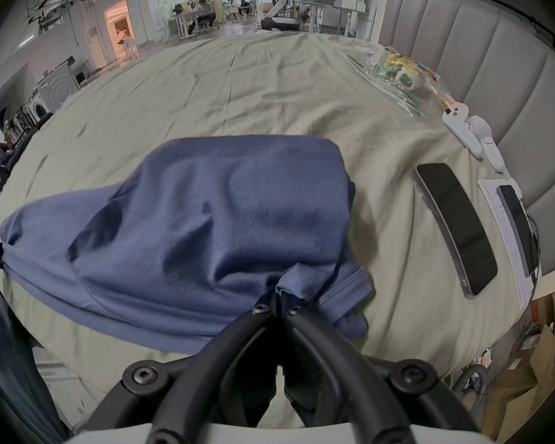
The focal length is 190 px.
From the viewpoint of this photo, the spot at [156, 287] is 10.8 centimeters away.
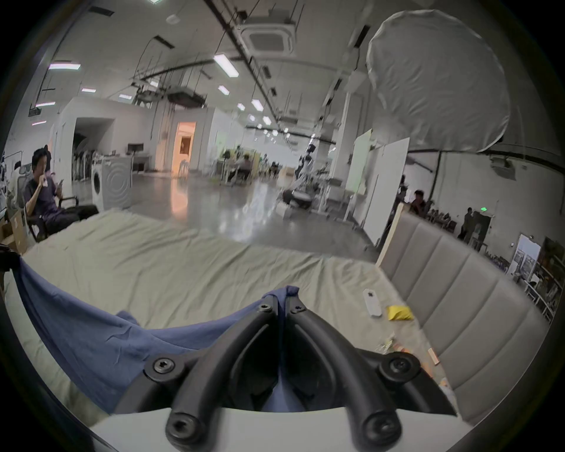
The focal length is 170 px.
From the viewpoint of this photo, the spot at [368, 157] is 345.0 centimeters away.
